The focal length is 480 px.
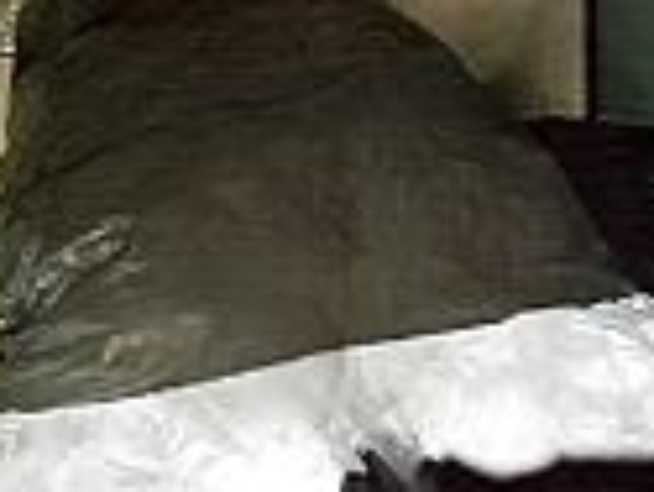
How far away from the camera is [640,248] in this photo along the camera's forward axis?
548mm

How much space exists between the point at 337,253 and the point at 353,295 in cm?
1.6

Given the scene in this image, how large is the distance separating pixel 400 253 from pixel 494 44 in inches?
32.16

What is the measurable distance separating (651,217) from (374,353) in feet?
1.708

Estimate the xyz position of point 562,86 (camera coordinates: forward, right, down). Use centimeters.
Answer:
(87.1, 41.4, -28.3)

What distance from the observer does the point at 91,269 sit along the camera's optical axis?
0.160 metres

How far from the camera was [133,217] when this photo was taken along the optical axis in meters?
0.163

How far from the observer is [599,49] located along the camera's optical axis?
87.0 cm

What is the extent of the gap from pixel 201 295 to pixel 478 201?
0.355 feet

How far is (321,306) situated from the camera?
0.526ft

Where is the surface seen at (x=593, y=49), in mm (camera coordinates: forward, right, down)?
(873, 468, -347)

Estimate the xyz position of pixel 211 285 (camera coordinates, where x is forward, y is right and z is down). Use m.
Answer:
(0.156, -0.039, 0.013)

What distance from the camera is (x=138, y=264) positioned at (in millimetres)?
157

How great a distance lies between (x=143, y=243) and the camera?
0.159 meters

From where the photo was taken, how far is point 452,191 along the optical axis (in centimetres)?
18.4

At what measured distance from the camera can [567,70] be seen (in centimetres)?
86.9

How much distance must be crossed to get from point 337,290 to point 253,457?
5.9cm

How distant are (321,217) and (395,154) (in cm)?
4.0
